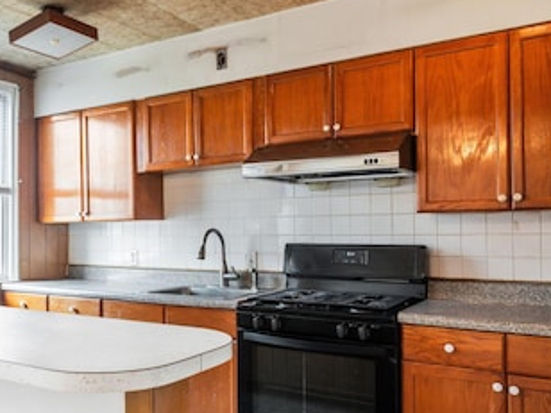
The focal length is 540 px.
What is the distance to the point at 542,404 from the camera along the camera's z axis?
7.36 feet

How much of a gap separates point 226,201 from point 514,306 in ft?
5.72

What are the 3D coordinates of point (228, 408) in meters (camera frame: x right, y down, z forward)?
(-0.26, 1.08, 2.86)

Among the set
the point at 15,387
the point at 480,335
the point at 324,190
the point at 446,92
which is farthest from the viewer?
the point at 324,190

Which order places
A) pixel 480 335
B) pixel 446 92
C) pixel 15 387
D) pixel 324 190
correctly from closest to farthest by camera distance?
pixel 15 387 → pixel 480 335 → pixel 446 92 → pixel 324 190

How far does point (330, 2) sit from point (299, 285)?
5.17 feet

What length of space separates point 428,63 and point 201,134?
134 cm

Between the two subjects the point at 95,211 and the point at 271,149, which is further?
the point at 95,211

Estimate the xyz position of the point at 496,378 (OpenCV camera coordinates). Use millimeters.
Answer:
(859, 690, 2316)

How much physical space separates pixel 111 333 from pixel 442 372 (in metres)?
1.65

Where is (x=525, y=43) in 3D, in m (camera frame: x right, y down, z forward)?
(1.07, -0.71, 2.65)

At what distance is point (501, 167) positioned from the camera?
2.67 meters

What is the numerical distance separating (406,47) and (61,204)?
2.56 meters

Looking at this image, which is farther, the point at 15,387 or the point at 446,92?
the point at 446,92

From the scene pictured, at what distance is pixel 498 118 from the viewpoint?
8.79ft

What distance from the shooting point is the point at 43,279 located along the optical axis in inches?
158

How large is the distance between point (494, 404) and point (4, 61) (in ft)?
12.0

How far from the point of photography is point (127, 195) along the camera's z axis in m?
3.61

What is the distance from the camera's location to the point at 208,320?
2.90 metres

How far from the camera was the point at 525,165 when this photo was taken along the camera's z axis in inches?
104

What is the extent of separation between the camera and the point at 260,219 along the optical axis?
11.4 ft

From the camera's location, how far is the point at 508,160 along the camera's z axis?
105 inches
